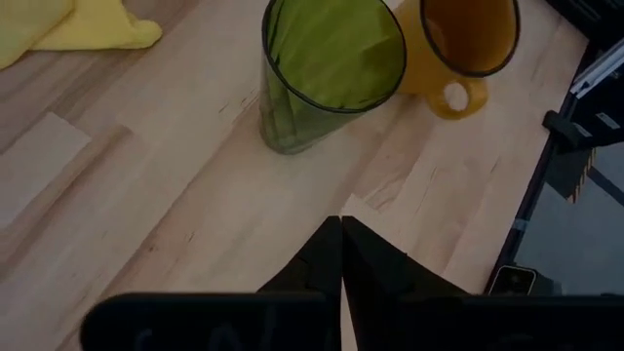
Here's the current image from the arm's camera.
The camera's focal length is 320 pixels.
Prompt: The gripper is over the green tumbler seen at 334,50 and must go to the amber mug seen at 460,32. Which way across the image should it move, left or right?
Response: right

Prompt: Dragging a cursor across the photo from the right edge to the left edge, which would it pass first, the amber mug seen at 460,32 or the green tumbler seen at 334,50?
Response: the amber mug

